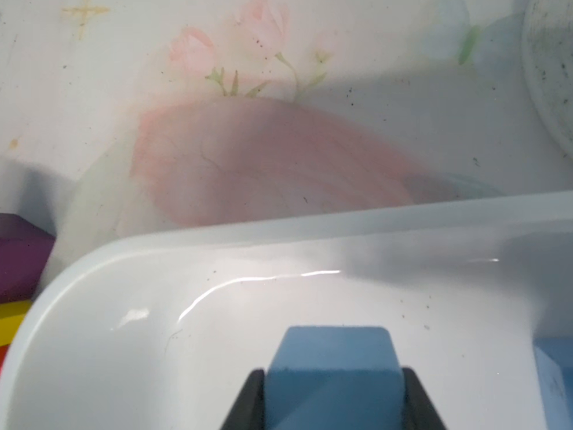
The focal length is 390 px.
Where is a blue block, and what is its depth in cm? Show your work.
Pixel: (335, 374)
Edge pixels: (265, 411), (401, 411)
Apparent size = 401 − 265 = 136 px
Actual size ≈ 2.7 cm
Depth = focal length × actual size / apparent size = 390 × 2.7 / 136 = 7.7 cm
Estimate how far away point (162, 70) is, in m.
0.193
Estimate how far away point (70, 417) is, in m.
0.121
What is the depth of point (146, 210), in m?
0.183
